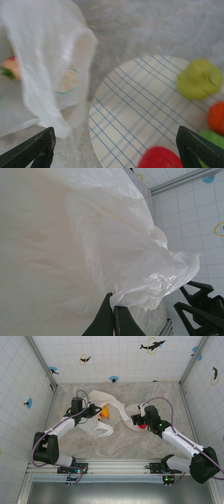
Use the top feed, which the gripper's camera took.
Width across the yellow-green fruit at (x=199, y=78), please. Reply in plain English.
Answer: Somewhere near 2.5 in.
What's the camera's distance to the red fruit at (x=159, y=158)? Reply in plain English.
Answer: 6.6 in from the camera.
